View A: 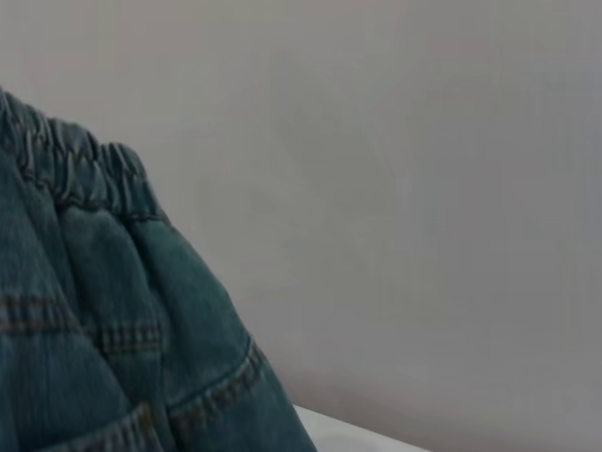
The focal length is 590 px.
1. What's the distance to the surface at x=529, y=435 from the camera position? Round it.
roughly 0.35 m
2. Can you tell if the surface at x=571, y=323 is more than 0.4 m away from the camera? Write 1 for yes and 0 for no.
0
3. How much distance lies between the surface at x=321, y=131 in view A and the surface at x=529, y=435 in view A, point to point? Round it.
roughly 0.22 m
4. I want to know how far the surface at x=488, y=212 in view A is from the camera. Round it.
roughly 0.31 m
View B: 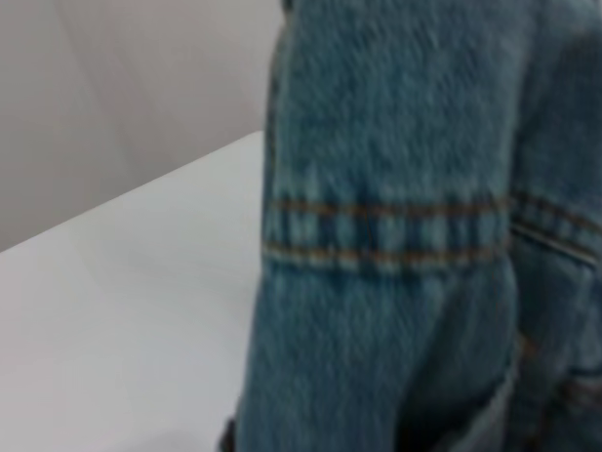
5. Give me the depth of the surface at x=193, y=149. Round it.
roughly 0.90 m
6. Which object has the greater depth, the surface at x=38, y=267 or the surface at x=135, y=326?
the surface at x=38, y=267
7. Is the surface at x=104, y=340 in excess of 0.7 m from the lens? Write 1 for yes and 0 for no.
0
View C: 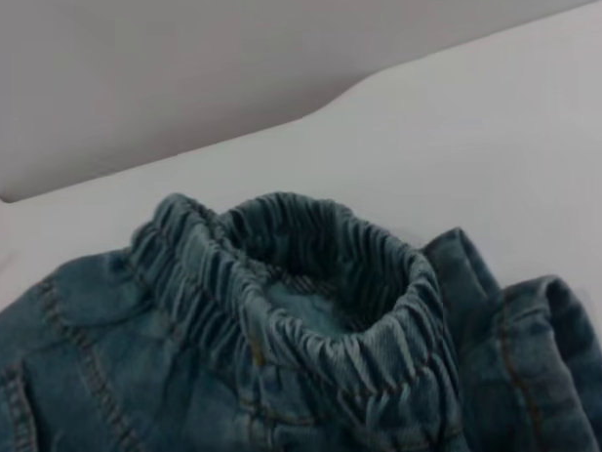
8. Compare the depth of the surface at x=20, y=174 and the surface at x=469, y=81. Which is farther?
the surface at x=20, y=174
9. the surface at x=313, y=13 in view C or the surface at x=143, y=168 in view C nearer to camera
the surface at x=313, y=13 in view C
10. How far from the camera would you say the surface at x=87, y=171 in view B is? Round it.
roughly 0.99 m
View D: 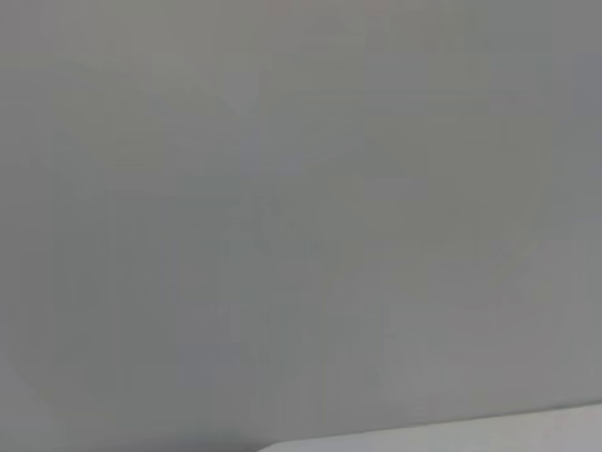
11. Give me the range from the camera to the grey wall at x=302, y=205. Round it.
roughly 0.37 m
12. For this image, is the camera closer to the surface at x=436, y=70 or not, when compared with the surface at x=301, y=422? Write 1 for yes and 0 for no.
1
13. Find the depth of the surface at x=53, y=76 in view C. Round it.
roughly 0.44 m
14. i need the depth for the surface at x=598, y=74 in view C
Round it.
roughly 0.30 m
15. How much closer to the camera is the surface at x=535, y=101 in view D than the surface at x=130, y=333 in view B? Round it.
0.12 m
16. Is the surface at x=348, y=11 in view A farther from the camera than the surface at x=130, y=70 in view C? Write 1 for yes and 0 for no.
0
